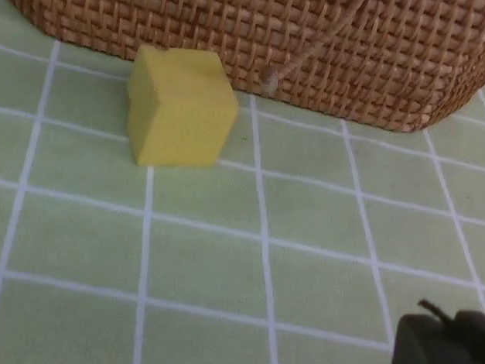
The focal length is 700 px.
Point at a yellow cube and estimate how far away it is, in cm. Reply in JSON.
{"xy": [177, 104], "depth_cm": 26.4}
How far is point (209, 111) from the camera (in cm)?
26.9
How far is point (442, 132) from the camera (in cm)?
37.6
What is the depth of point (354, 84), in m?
0.319
